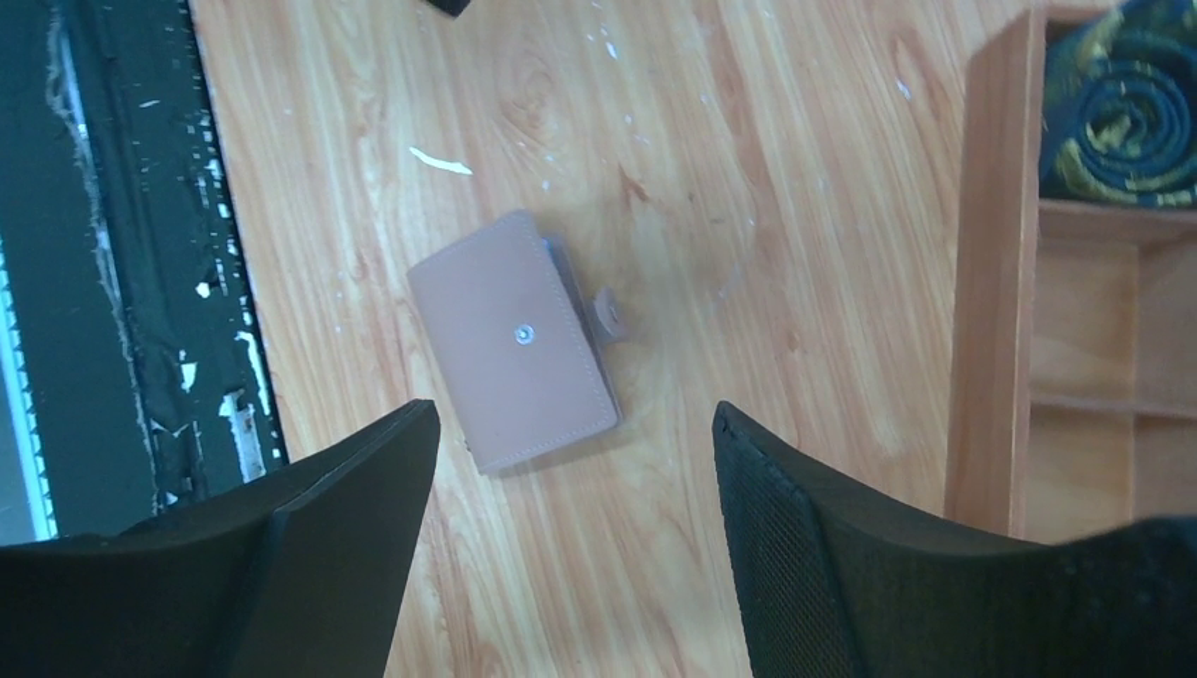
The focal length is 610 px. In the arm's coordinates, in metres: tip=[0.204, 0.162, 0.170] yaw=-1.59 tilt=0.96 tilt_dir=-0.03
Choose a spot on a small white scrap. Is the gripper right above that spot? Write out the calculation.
Small white scrap: pixel (425, 158)
Spot straight below the gripper: (576, 404)
Offset right in the image ~ -0.080 m
Offset up in the image ~ 0.124 m
Image right, in the arm's axes = (cos(yaw), sin(yaw)) = (cos(-1.59), sin(-1.59)) = (-0.019, -1.000)
Image up, in the arm's axes = (-sin(yaw), cos(yaw)) = (1.000, -0.019)
Move = offset right * image right + offset up * image up = -0.080 * (-0.019, -1.000) + 0.124 * (1.000, -0.019) = (0.126, 0.078) m
Goal = tip + move = (0.204, 0.162) + (0.126, 0.078) = (0.330, 0.240) m
Length of the move = sqrt(0.126**2 + 0.078**2) = 0.148 m
Lined up (within 0.02 m)? 0.148 >= 0.02, so no
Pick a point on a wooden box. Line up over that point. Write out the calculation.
Wooden box: pixel (1074, 359)
Spot straight below the gripper: (576, 404)
Offset right in the image ~ 0.246 m
Offset up in the image ~ 0.022 m
Image right, in the arm's axes = (cos(yaw), sin(yaw)) = (cos(-1.59), sin(-1.59)) = (-0.019, -1.000)
Image up, in the arm's axes = (-sin(yaw), cos(yaw)) = (1.000, -0.019)
Move = offset right * image right + offset up * image up = 0.246 * (-0.019, -1.000) + 0.022 * (1.000, -0.019) = (0.017, -0.246) m
Goal = tip + move = (0.204, 0.162) + (0.017, -0.246) = (0.221, -0.084) m
Length of the move = sqrt(0.017**2 + (-0.246)**2) = 0.247 m
Lined up before moving (within 0.02 m)? 0.247 >= 0.02, so no
